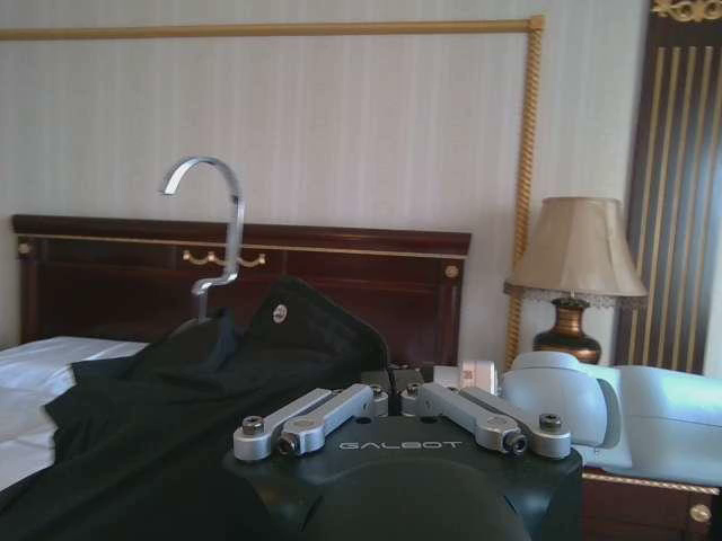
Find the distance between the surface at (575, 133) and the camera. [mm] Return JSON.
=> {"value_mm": 1644}
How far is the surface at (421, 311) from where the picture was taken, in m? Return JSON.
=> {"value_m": 1.725}
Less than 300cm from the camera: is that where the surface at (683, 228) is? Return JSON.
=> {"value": true}
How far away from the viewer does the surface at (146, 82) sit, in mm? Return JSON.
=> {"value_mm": 1876}
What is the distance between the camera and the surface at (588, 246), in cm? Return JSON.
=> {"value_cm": 132.3}
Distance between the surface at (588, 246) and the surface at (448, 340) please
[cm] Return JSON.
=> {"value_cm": 62.2}
